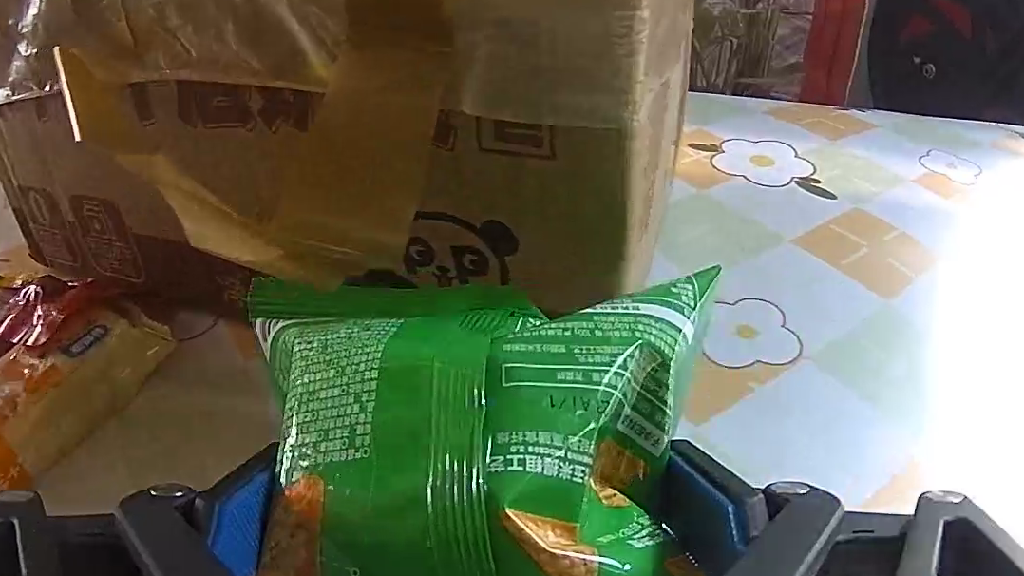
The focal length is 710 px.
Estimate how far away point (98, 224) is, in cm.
26.4
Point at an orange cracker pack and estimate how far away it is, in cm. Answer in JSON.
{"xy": [28, 412], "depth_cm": 19.7}
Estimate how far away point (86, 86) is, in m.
0.161
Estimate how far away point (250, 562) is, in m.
0.102
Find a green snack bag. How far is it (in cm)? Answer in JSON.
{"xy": [471, 393], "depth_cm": 11.3}
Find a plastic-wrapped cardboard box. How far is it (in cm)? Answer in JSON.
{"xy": [331, 15], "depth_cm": 16.9}
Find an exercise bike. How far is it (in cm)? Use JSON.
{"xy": [993, 15], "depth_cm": 82.6}
